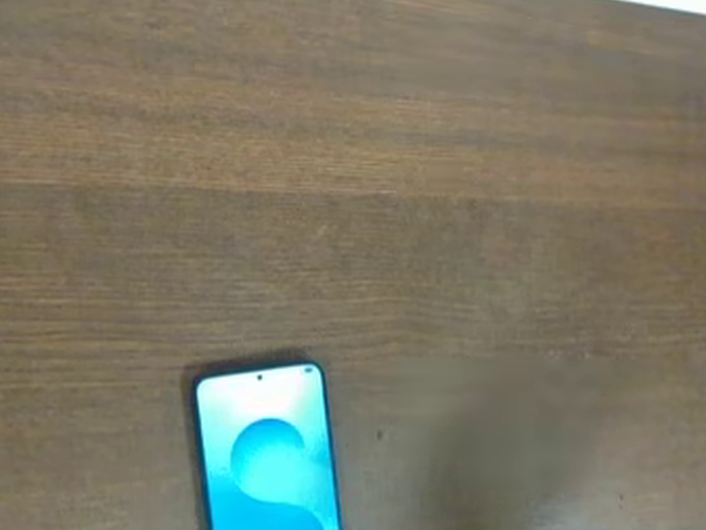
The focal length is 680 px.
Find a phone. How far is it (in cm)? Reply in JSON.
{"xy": [265, 426], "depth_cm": 37.2}
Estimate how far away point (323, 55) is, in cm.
40.2
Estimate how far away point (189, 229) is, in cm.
37.3
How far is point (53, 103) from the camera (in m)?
0.352
